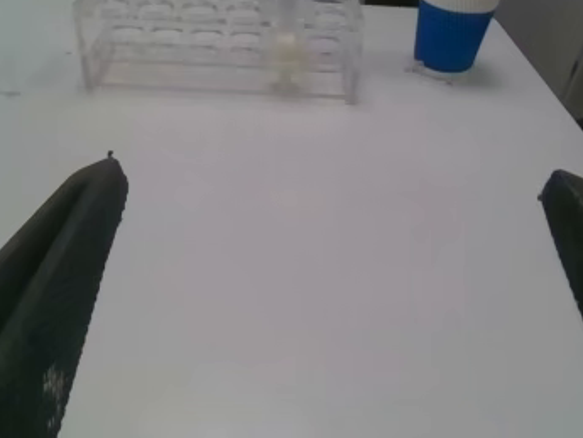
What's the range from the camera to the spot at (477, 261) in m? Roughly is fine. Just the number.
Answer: 0.35
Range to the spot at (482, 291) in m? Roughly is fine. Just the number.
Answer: 0.33
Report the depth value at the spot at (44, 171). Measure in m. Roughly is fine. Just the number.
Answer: 0.39
